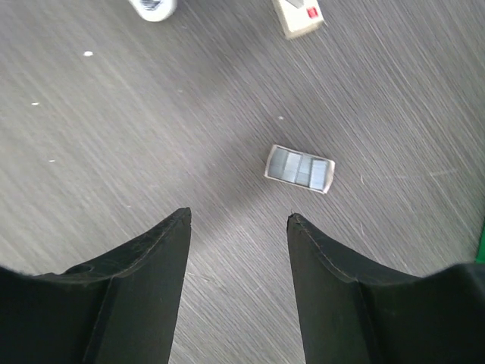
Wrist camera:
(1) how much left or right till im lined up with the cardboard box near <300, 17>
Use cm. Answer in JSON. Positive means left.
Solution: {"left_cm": -4.8}
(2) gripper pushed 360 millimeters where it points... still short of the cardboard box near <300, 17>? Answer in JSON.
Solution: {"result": false}
